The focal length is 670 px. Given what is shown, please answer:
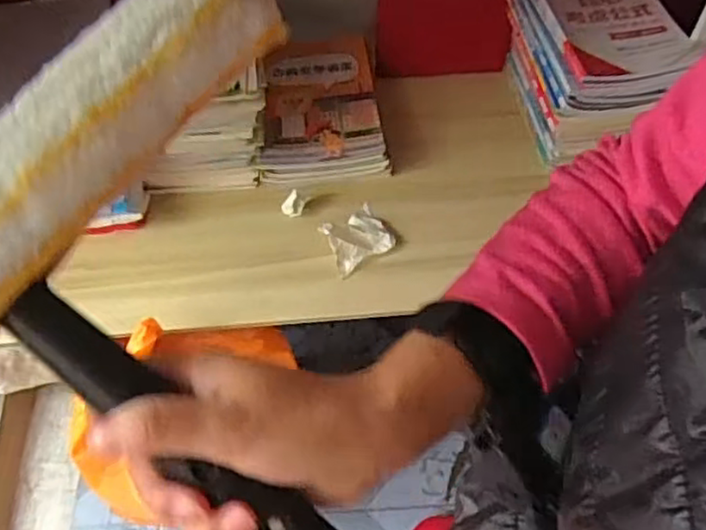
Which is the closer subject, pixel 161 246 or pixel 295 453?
pixel 295 453

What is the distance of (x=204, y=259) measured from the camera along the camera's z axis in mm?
1088

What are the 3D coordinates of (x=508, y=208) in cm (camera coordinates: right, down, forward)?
(26.3, -9.7, 114.0)

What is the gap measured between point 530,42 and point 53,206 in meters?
1.013

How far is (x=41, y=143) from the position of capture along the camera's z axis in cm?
28.0

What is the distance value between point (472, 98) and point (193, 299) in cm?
65.2

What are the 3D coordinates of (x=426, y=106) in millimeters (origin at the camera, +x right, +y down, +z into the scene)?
(138, -299, 1258)

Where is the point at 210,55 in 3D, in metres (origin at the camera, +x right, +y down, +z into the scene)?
(-0.063, -0.092, 0.295)

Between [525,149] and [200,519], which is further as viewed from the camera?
[525,149]

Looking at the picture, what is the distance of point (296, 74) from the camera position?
125.1cm

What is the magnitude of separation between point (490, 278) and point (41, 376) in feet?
4.304

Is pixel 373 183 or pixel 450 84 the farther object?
pixel 450 84

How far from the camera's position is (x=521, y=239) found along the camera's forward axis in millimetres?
350

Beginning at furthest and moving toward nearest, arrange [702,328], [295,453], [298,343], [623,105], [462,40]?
[298,343] > [462,40] > [623,105] > [295,453] > [702,328]

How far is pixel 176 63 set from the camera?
289 millimetres

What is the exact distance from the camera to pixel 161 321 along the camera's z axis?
1.032m

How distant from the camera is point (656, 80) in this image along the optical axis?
1017 millimetres

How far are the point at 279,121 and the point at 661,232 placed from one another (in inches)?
35.69

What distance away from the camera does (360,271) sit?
1.058 m

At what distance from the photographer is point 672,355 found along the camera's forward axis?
0.721 ft

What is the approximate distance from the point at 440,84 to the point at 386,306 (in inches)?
21.08

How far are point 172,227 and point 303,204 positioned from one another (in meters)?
0.230

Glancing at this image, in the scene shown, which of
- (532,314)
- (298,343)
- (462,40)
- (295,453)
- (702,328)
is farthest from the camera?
(298,343)
